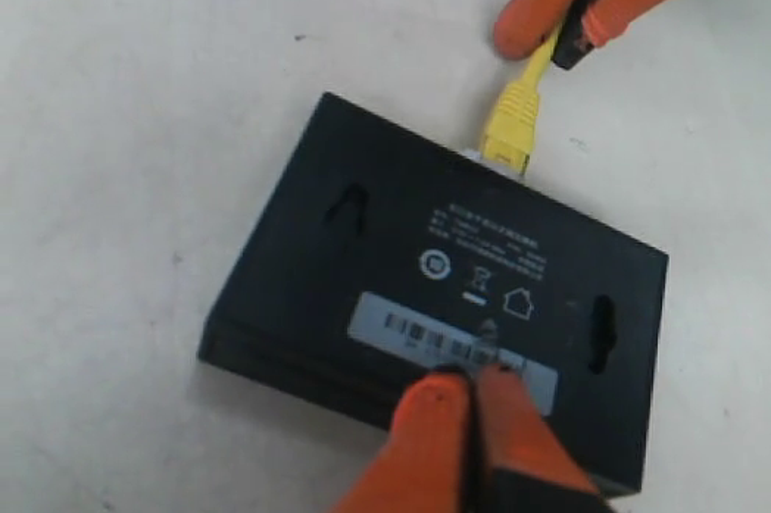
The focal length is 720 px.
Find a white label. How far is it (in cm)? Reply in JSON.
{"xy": [384, 324], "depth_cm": 12.2}
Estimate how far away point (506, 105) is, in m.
0.174
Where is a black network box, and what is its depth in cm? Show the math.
Position in the image: (390, 249)
Edge pixels: (258, 224), (652, 374)
Span in pixels = √((652 − 258)² + (374 − 224)²) = 422 px
Actual span ≈ 7.8 cm
Depth = focal length × actual span ÷ span in pixels = 720 × 7.8 ÷ 422 = 13.3 cm
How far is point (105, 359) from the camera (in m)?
0.126
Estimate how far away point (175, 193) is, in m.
0.143
